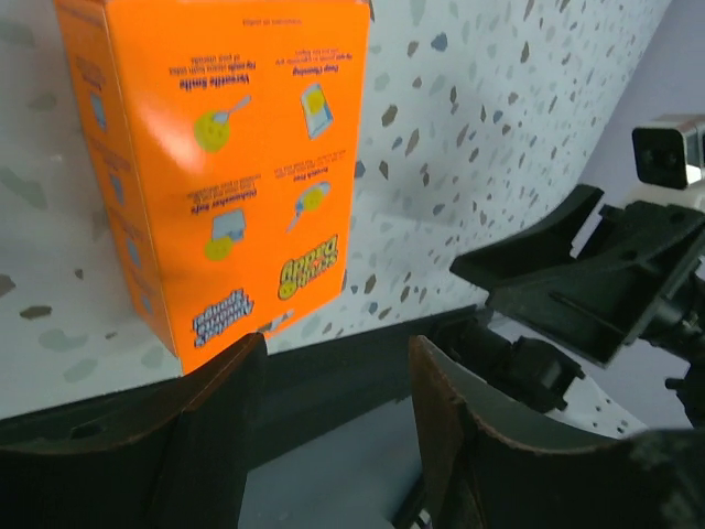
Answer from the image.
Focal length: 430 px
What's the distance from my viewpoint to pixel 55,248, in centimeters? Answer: I'd say 16.5 centimeters.
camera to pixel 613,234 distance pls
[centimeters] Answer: It's about 28.2 centimeters away.
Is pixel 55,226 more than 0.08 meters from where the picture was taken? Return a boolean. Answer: True
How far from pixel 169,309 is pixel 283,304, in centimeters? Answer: That's roughly 6.3 centimeters.
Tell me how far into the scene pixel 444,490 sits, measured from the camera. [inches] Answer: Maybe 3.7 inches.
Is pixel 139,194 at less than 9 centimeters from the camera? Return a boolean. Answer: False
